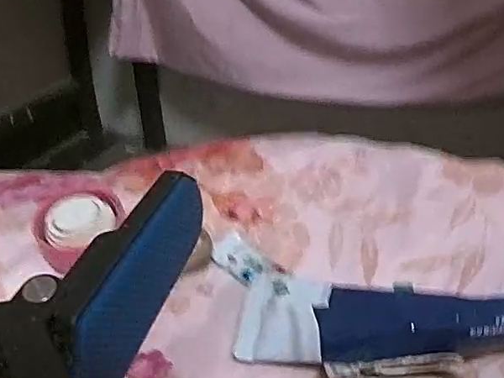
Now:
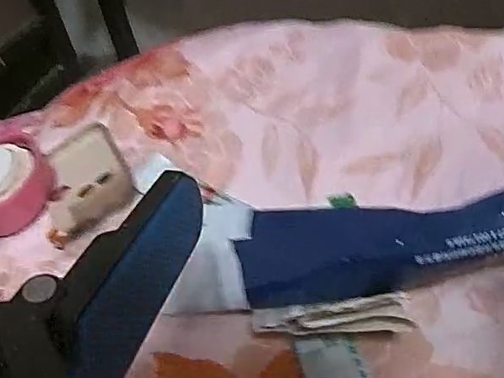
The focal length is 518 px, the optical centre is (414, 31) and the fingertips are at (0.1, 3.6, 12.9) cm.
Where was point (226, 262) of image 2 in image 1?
[305, 324]
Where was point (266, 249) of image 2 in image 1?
[341, 316]
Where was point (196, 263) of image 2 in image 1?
[275, 320]
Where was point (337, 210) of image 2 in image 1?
[398, 293]
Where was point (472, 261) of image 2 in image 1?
out of view
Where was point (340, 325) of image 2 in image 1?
out of view
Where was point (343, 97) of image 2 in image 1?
[403, 209]
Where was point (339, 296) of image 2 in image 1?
[399, 354]
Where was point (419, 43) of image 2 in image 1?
[470, 171]
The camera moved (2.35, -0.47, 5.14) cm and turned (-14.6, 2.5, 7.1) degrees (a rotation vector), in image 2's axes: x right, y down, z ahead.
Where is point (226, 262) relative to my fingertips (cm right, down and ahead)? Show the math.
Same point in image 1: (305, 324)
Lens distortion: too large to triangulate
Depth by eye: about 15.5 cm
Right of the camera: about -6.4 cm
Down from the camera: about 7.8 cm
From the fingertips = (right, down, depth) - fingertips = (-6.4, 7.8, 15.5) - (0.1, 3.6, 12.9) = (-6.5, 4.2, 2.6) cm
Between the fingers? no
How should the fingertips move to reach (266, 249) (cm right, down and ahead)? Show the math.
Same point in image 1: (341, 316)
Lens distortion: too large to triangulate
Depth by eye: about 15.6 cm
Right of the camera: about -4.9 cm
Down from the camera: about 7.2 cm
From the fingertips = (right, down, depth) - fingertips = (-4.9, 7.2, 15.6) - (0.1, 3.6, 12.9) = (-5.0, 3.6, 2.7) cm
Between the fingers? no
